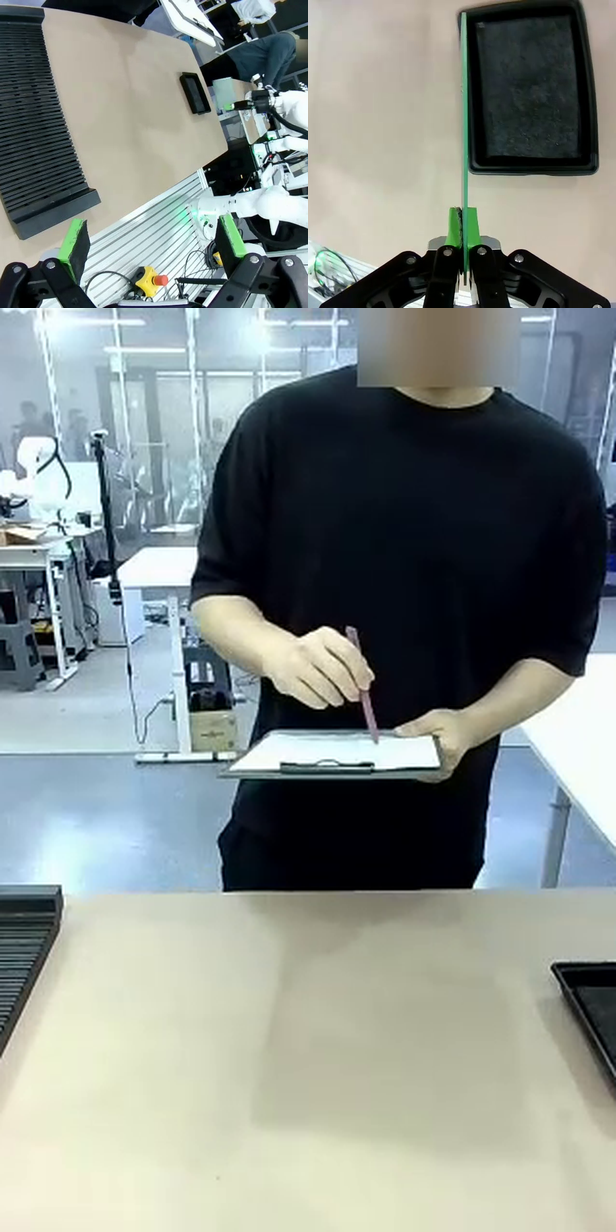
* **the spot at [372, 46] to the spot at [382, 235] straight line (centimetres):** 30.5
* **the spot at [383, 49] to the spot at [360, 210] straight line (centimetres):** 26.8
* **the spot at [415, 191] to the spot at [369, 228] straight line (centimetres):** 13.4
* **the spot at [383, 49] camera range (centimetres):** 30.1
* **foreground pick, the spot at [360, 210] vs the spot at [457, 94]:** spot at [457, 94]
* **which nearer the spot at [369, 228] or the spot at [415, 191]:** spot at [415, 191]
